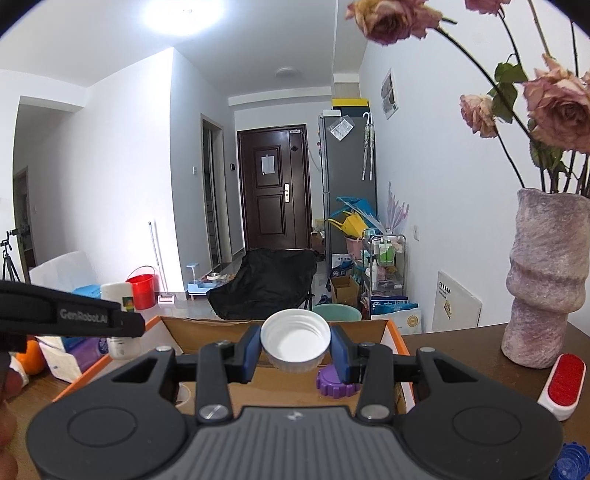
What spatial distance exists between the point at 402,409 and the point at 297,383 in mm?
147

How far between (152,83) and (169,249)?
178.0 centimetres

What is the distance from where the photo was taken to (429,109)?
3.658 feet

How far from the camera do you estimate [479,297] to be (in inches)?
33.30

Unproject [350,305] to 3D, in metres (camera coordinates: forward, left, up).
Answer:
(2.036, -0.408, -0.294)

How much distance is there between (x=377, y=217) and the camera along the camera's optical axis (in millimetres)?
2660

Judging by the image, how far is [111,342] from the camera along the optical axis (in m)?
0.163

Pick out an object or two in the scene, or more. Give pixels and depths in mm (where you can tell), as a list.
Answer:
- white cap [295, 340]: 141 mm
- purple cap [333, 382]
- vase [545, 281]

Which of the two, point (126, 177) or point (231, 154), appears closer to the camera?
point (126, 177)

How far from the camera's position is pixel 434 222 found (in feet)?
4.184

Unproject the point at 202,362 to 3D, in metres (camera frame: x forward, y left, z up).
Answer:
(0.081, 0.030, -0.031)

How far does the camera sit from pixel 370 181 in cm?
265.5

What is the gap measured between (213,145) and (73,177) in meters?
2.066

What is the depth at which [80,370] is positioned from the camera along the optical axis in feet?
0.880

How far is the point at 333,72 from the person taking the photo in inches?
113.50

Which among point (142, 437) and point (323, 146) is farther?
point (323, 146)

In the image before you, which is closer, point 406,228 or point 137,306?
point 406,228

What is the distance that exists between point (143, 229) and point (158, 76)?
164.2 cm
